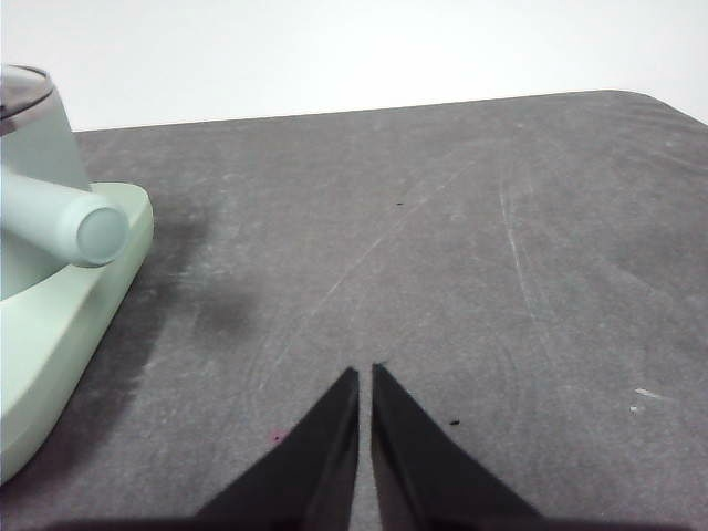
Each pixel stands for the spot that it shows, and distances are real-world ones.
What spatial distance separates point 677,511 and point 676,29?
2.200ft

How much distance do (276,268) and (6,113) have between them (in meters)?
0.189

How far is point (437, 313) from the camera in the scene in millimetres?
326

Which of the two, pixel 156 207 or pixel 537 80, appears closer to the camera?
pixel 156 207

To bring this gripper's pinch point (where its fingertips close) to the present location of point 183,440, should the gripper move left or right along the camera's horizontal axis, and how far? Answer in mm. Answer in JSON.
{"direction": "left", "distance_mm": 92}

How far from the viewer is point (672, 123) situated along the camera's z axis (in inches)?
23.58

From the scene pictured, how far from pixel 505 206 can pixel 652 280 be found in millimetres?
138

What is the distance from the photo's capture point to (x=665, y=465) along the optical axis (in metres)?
0.230

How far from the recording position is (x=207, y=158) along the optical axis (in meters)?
0.574

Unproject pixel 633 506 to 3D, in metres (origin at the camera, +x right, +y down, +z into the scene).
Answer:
(0.116, 0.104, 0.215)

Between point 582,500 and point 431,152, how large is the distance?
411mm

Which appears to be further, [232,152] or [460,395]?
[232,152]

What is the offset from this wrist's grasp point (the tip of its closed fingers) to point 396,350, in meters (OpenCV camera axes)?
(0.019, 0.022, 0.176)

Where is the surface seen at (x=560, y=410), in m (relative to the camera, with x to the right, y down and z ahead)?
(0.102, 0.076, 0.258)

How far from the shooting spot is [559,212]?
430 millimetres

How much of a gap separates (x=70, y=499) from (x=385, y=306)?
19.9cm

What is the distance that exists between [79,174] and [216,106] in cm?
41.0

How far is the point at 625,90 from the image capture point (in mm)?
700

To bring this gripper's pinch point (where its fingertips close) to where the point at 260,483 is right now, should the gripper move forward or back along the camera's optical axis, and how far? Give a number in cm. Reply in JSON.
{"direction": "back", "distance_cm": 4.9}

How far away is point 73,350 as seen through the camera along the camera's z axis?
250mm

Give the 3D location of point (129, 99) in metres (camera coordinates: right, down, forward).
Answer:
(-0.309, -0.219, 0.667)

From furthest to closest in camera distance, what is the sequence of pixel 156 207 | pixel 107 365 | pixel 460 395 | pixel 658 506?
pixel 156 207
pixel 107 365
pixel 460 395
pixel 658 506

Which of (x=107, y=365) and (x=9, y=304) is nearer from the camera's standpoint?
(x=9, y=304)

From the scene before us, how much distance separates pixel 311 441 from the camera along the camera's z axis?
86 mm

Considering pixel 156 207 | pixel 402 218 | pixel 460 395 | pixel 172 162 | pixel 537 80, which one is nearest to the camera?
pixel 460 395

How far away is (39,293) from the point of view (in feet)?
0.880

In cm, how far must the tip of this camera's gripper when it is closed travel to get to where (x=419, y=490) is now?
5.2
